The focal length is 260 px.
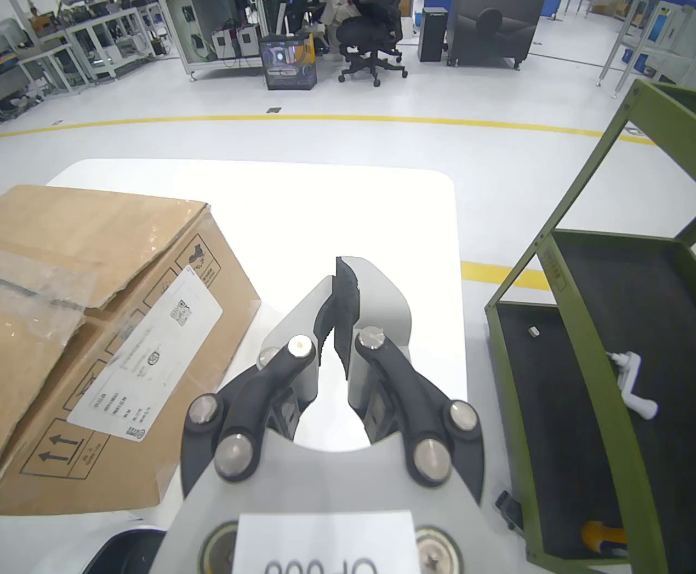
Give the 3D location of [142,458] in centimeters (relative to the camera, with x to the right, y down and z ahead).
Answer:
(-17.1, 14.3, 20.6)

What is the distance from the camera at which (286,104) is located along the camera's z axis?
7.365 ft

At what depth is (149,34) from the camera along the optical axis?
3426 millimetres

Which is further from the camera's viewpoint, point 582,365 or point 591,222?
point 591,222

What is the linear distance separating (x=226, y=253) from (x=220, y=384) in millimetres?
150

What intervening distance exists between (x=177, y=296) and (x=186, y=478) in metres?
0.20

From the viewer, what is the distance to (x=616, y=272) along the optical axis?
0.56 meters

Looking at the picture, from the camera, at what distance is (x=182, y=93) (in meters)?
2.62

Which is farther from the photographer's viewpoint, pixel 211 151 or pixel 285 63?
pixel 285 63

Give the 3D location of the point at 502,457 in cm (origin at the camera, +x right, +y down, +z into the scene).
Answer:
(43.2, 47.8, 73.1)

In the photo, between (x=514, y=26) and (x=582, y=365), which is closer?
(x=582, y=365)

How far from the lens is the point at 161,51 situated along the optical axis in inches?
145.53

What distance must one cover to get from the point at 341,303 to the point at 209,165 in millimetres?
621

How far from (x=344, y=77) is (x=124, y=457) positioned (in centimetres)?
314.5

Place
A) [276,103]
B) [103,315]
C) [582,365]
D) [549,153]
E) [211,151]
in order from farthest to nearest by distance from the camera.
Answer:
1. [276,103]
2. [211,151]
3. [549,153]
4. [582,365]
5. [103,315]

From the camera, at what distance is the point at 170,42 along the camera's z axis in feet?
12.54

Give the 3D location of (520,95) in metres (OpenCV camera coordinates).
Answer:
(1.531, -1.693, 2.186)

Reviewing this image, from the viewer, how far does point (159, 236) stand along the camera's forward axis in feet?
0.66

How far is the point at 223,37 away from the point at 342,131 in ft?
6.72

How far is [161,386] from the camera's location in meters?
0.21

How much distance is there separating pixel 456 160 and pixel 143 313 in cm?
185.1

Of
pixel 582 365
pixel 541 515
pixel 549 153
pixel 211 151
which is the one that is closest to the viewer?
pixel 582 365

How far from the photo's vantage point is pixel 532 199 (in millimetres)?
1390
